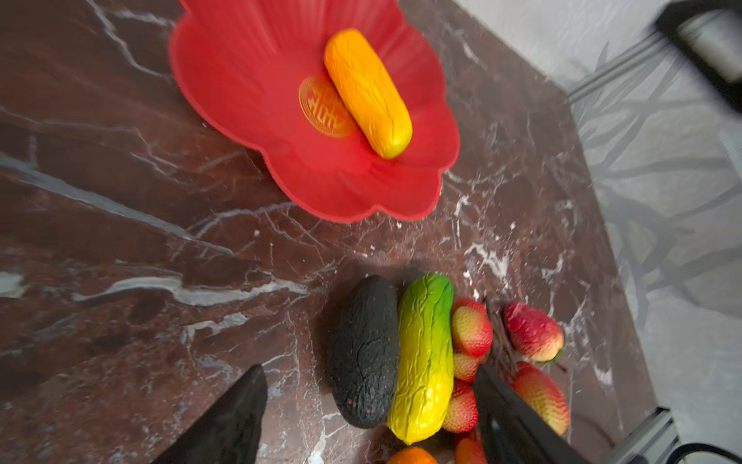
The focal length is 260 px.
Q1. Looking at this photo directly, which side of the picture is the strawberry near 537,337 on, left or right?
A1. right

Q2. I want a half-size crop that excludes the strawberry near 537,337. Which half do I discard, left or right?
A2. right

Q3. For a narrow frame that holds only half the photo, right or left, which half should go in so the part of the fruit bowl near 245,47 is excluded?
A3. right

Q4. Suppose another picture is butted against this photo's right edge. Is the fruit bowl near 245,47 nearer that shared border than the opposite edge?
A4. no

